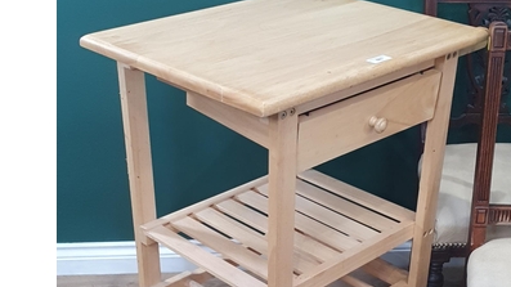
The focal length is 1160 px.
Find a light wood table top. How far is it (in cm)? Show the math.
Pixel: (281, 46)
Endpoints: (84, 46), (485, 39)
Span in the image = sqrt((485 - 84)^2 + (46 - 39)^2) = 401 px
Physical span: about 74.7 cm
Distance from the camera = focal length * physical span / span in the image = 1160 * 74.7 / 401 = 216.1 cm
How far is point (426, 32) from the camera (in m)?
2.24
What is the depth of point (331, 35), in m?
2.21
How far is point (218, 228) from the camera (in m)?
2.40
